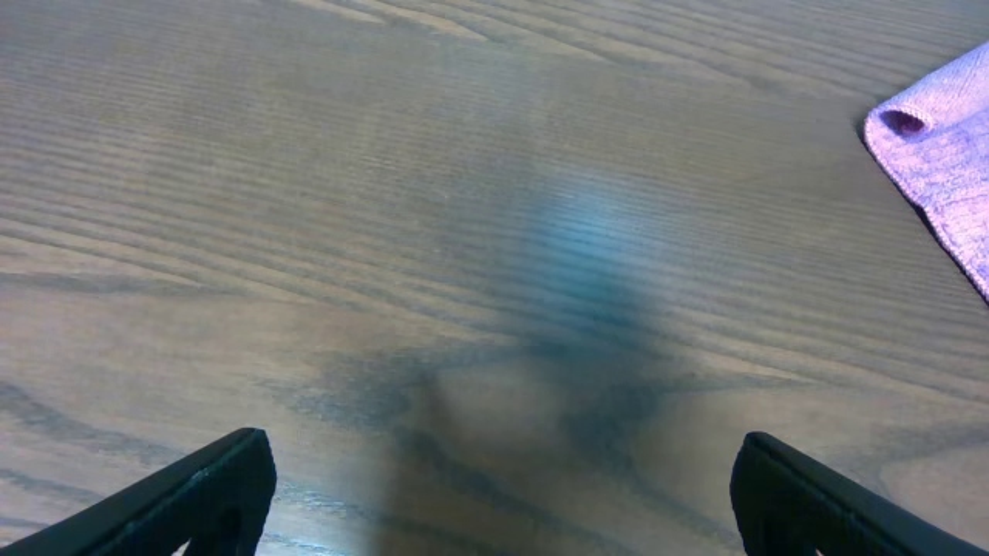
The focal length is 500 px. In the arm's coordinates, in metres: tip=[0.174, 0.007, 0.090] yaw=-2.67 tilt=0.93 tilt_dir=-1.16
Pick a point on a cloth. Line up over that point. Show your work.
Cloth: pixel (943, 147)
Where the gripper would land: (468, 495)
Gap right in the image: about 0.262 m
Gap up in the image: about 0.186 m
Image right, in the arm's axes = (cos(yaw), sin(yaw)) = (cos(-2.67), sin(-2.67)) = (-0.891, -0.454)
Image up, in the arm's axes = (-sin(yaw), cos(yaw)) = (0.454, -0.891)
Move = gap right * image right + gap up * image up = 0.262 * (-0.891, -0.454) + 0.186 * (0.454, -0.891) = (-0.149, -0.285) m
New position = tip + move = (0.174, 0.007) + (-0.149, -0.285) = (0.025, -0.278) m
Length of the move = sqrt((-0.149)^2 + (-0.285)^2) = 0.322 m
Lined up already (within 0.02 m)? 0.322 >= 0.02, so no
